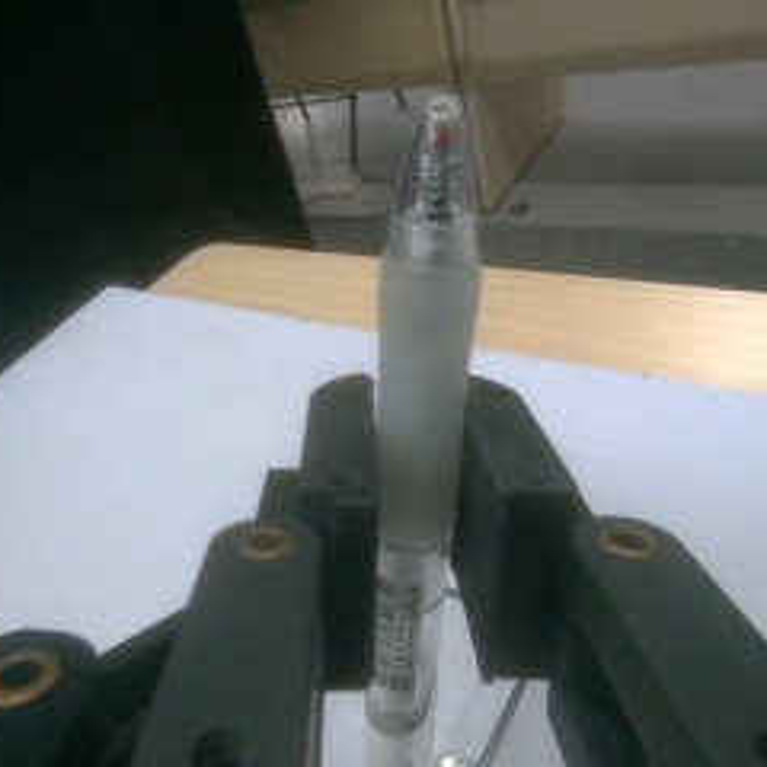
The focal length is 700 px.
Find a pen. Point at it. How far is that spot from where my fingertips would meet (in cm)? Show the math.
Where the fingertips would meet: at (402, 424), depth ≈ 11.2 cm
Pen: at (429, 263), depth ≈ 7.7 cm
Ahead = object depth − fingertip depth = 7.7 − 11.2 = -3.5 cm
Right of the fingertips ≈ 0.0 cm
Down from the fingertips ≈ -2.0 cm
Straight-line distance = √(ahead² + right² + down²) = √((-3.5)² + 0.0² + (-2.0)²) = 4.0 cm
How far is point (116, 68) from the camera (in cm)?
113.3
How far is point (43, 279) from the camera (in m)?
1.061
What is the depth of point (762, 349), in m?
0.332
